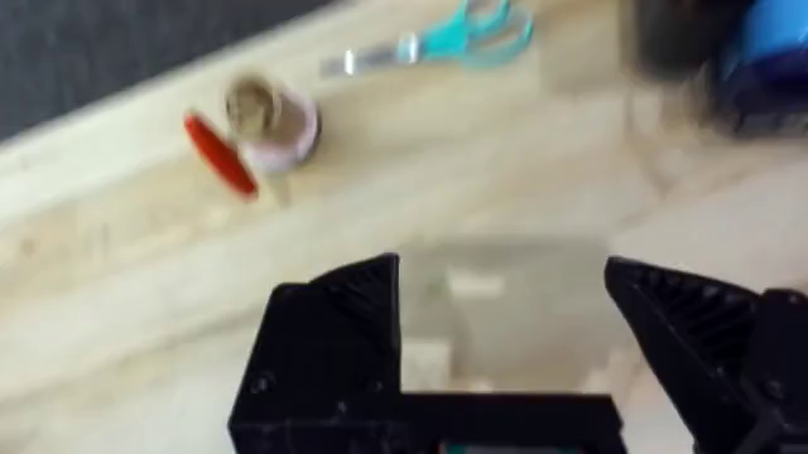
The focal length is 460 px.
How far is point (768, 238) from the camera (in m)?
0.374
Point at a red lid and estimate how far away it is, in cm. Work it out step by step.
Position in the image: (217, 154)
Opposite edges: (184, 120), (255, 191)
Size in the image = √((255 - 184)² + (191 - 120)²) = 100 px
True size ≈ 7.0 cm
Distance from the camera = focal length · true size / size in the image = 460 · 7.0 / 100 = 32.2 cm
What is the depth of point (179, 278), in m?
0.450
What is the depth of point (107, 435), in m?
0.435
